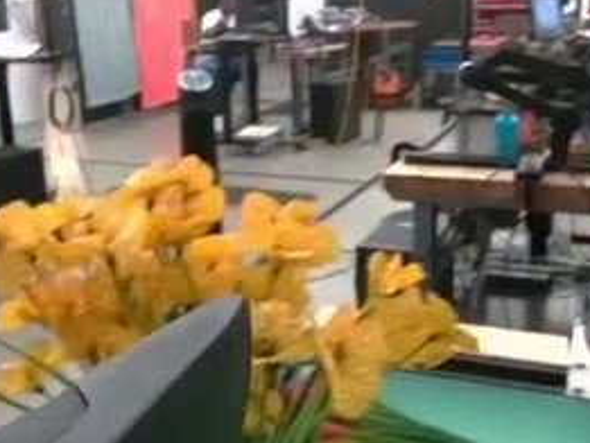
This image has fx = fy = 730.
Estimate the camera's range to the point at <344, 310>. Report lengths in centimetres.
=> 25.0 cm
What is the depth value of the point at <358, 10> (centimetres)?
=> 535.4 cm
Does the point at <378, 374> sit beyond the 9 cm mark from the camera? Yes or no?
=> yes
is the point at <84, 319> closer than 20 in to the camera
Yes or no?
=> yes
